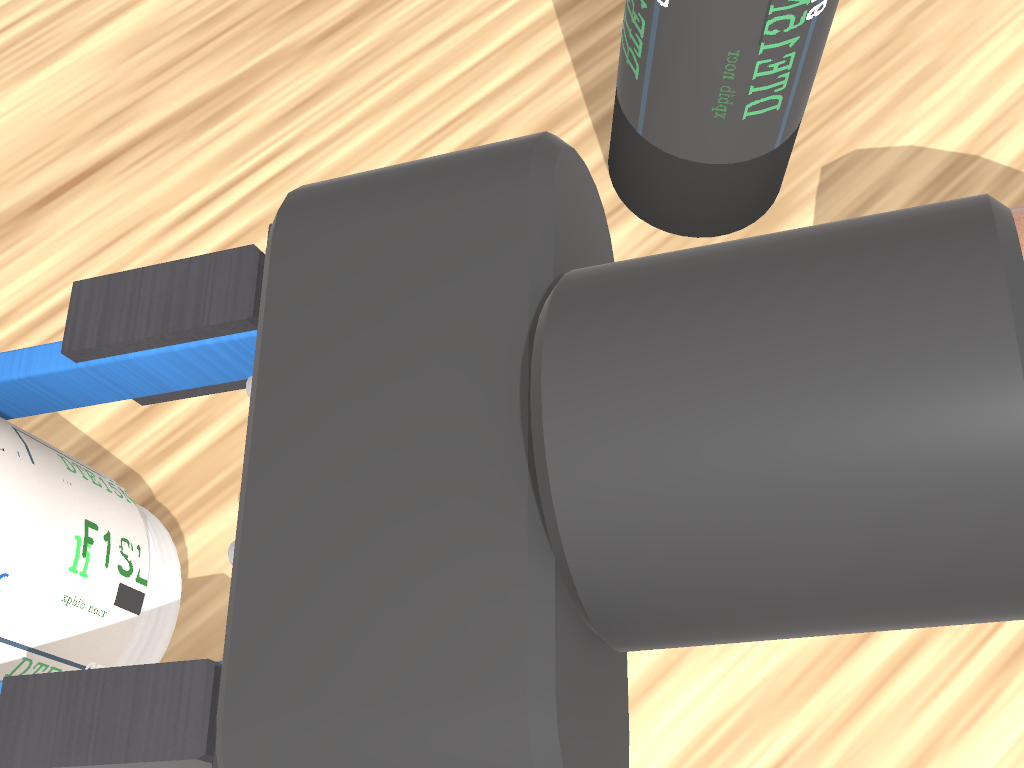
What's the distance to the spot at pixel (362, 300) from the camera position in mm? -> 247
What's the distance to the spot at pixel (891, 450) from the camera position in mm? -> 191
What's the distance to the spot at pixel (396, 166) from the camera position in mm? -> 267
What's the distance to the spot at pixel (695, 634) from the camera position in mm? -> 219
What's the distance to the spot at pixel (626, 139) from the camera position in mm? -> 412
What's the distance to the spot at pixel (809, 122) from the camera position in mm? -> 455
Depth of the spot at pixel (17, 250) from the viewer in mm? -> 429
